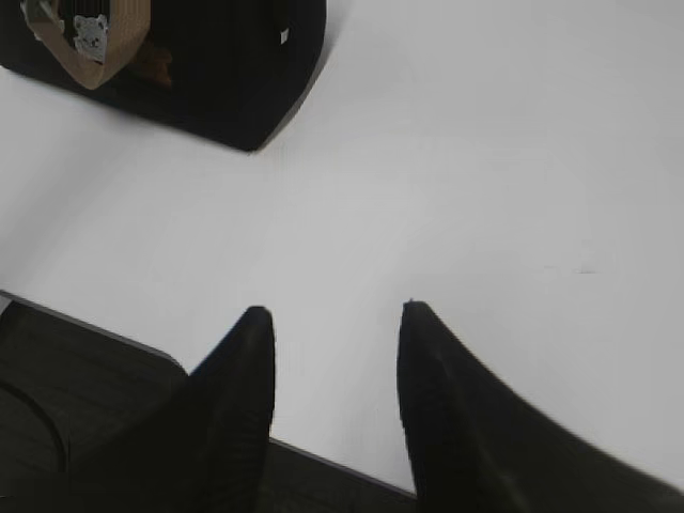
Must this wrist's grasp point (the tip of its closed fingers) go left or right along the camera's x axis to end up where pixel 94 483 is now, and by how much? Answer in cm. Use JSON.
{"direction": "left", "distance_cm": 2.6}

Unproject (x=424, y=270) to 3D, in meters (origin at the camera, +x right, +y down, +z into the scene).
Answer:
(0.056, 0.024, 0.368)

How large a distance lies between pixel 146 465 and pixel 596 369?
1.085ft

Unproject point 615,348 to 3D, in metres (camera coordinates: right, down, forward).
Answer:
(0.174, 0.072, 0.339)

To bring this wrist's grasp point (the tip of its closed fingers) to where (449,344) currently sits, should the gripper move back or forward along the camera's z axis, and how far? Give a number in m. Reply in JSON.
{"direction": "back", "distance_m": 0.022}

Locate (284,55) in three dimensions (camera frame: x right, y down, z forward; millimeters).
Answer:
(-46, -141, 406)

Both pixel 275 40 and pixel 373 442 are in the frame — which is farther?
pixel 275 40

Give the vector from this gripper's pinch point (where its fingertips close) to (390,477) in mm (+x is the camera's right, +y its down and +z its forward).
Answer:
(27, 111, 179)

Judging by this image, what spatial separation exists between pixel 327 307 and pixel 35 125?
0.291 m

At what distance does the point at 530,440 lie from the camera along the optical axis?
0.070 m

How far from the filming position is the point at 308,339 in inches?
13.47

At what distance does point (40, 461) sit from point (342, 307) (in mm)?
1133

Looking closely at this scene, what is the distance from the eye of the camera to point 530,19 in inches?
19.72

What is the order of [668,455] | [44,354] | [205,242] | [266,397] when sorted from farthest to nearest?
[44,354] > [205,242] > [668,455] > [266,397]

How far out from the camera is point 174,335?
1.127 ft

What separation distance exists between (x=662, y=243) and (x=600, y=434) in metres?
0.151

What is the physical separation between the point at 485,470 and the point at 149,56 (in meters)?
0.404

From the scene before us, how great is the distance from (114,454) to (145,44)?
1.253 feet

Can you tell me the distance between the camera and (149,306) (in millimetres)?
354

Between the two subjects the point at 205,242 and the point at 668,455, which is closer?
the point at 668,455

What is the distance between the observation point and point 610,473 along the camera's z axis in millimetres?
62

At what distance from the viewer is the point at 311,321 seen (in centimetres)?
34.9

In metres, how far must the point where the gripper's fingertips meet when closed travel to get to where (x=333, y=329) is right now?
0.227

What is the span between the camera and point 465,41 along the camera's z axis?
48.6cm

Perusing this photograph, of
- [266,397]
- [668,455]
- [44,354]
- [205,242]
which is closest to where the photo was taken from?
[266,397]

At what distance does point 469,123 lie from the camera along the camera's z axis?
437 millimetres
